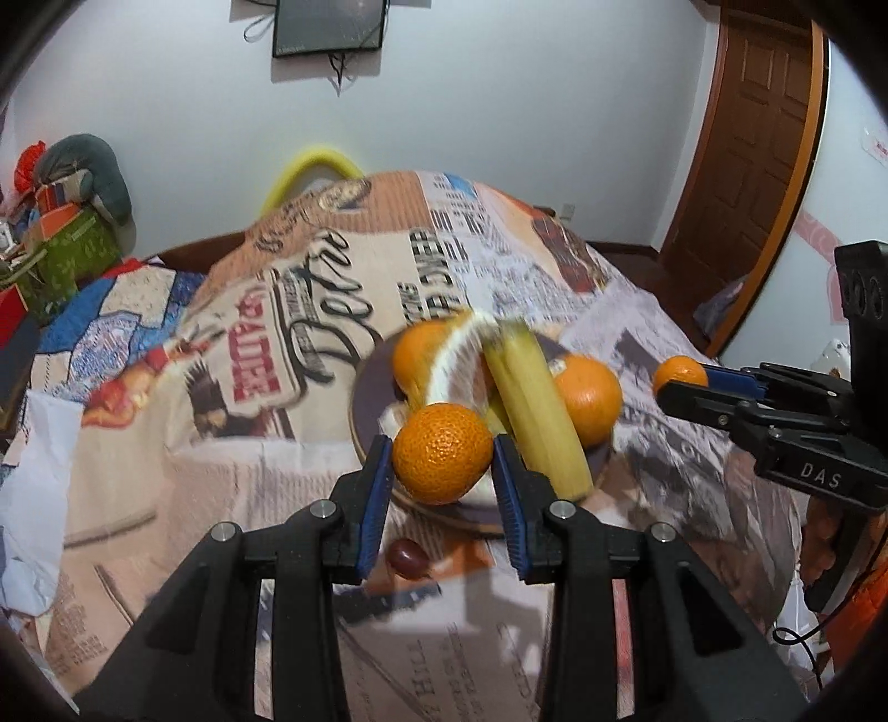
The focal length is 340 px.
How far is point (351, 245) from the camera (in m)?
0.43
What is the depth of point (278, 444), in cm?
20.1
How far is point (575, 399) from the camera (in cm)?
20.6
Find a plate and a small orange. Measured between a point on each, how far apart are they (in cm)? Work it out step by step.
Plate: pixel (374, 392), depth ≈ 24.0 cm
Small orange: pixel (442, 450), depth ≈ 10.8 cm
Offset across the image ≈ 5.0 cm
Depth offset = 24.0 - 10.8 = 13.2 cm
Total distance = sqrt(offset across the image^2 + depth offset^2) = sqrt(5.0^2 + 13.2^2) = 14.1 cm
